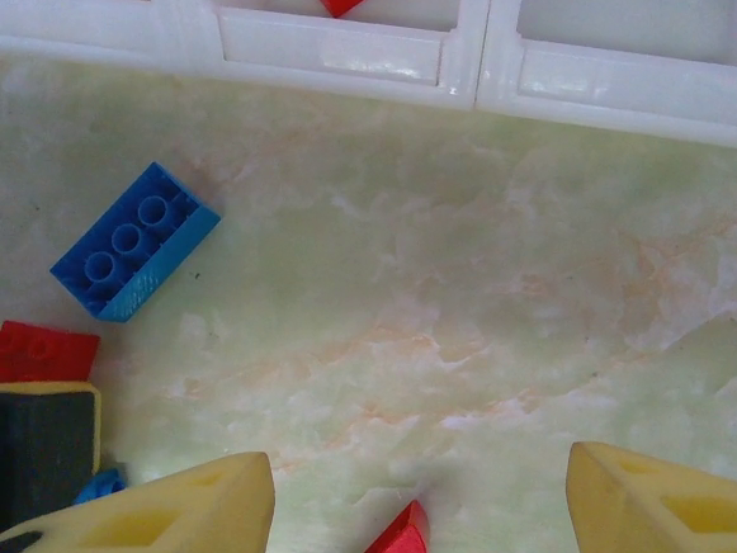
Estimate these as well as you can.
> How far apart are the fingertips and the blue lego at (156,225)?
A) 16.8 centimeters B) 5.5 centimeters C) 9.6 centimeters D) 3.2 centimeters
A
